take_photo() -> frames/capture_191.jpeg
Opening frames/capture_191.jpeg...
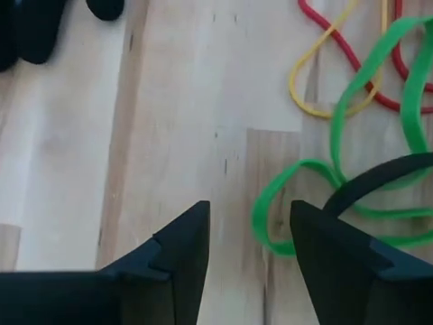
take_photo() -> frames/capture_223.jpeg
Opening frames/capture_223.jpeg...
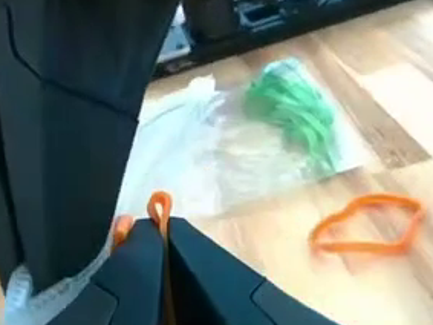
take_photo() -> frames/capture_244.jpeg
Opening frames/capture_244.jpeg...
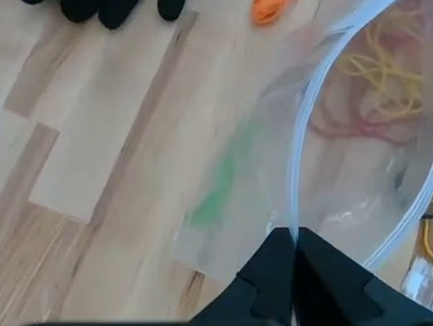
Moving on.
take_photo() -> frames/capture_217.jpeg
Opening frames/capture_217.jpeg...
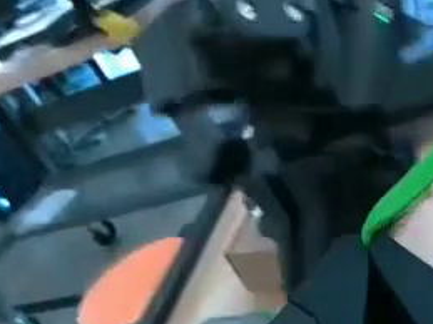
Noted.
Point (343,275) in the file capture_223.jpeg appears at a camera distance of 303 millimetres.
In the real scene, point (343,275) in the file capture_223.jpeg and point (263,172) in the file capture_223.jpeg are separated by 105 millimetres, point to point.
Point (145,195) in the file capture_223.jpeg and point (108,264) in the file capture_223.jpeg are 310 millimetres apart.
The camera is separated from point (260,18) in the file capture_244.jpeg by 298 millimetres.
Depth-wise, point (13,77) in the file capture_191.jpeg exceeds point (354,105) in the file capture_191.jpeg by 39 millimetres.
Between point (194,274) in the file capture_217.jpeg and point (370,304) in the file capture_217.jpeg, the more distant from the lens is point (194,274) in the file capture_217.jpeg.
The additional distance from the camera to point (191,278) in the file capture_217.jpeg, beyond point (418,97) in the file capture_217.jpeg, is 451 millimetres.
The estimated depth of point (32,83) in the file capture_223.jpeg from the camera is 76 millimetres.
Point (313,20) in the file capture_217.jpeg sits 197 millimetres from the camera.
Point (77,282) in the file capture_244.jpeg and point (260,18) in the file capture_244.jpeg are 228 millimetres apart.
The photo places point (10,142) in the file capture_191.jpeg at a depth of 152 millimetres.
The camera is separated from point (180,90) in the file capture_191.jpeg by 133 millimetres.
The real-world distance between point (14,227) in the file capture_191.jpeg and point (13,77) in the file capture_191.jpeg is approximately 77 millimetres.
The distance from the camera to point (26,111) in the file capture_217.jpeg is 2434 millimetres.
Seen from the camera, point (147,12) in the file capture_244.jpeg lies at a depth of 301 millimetres.
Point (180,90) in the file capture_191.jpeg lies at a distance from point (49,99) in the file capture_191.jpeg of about 69 millimetres.
